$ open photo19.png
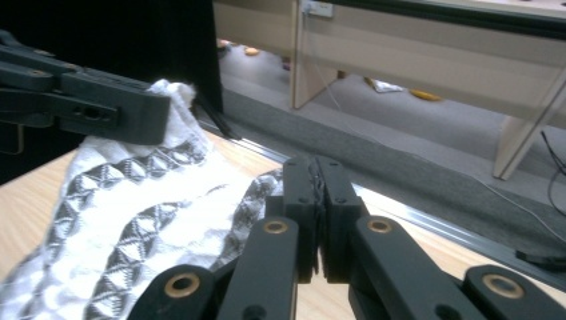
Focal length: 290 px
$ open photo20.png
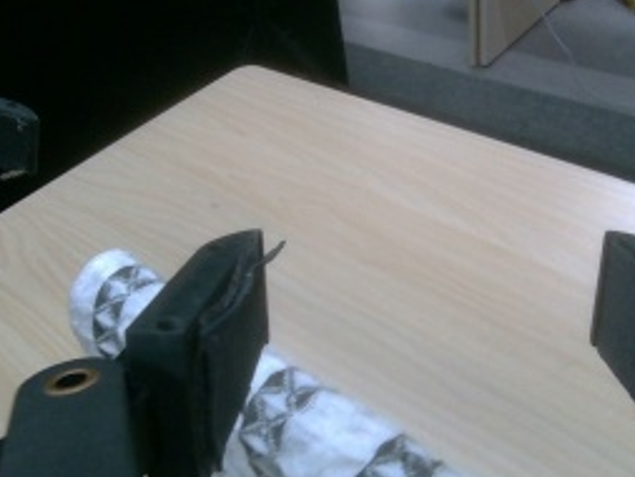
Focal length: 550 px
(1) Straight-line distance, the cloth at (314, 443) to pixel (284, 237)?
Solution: It's about 0.34 meters.
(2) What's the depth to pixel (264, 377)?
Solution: It's 0.14 meters away.
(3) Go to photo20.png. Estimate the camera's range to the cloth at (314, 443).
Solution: Estimated at 0.12 meters.
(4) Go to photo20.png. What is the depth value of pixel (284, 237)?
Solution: The depth is 0.46 meters.
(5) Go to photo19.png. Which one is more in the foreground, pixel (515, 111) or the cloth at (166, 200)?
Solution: That would be the cloth at (166, 200).
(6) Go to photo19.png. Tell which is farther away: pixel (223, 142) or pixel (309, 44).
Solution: Pixel (309, 44) is further.
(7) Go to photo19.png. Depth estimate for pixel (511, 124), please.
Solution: It's roughly 1.48 meters from the lens.
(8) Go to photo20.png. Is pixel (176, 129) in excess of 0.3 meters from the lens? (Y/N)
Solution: Y
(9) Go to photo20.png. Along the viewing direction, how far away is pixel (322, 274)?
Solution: I'd say 0.42 meters.
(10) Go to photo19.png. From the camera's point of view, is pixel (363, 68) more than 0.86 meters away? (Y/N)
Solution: Y
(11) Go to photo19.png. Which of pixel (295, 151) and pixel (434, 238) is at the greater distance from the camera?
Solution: Farther: pixel (295, 151)
